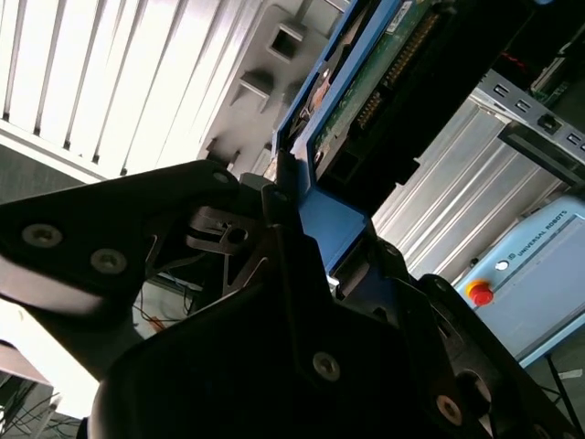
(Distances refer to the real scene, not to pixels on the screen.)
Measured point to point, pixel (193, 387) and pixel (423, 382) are 4.6 centimeters apart.
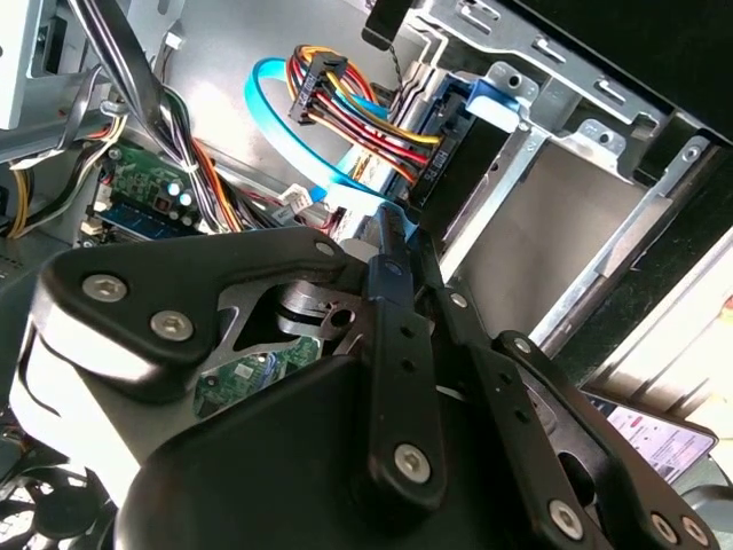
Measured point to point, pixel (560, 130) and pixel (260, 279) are 11.1 centimeters apart.
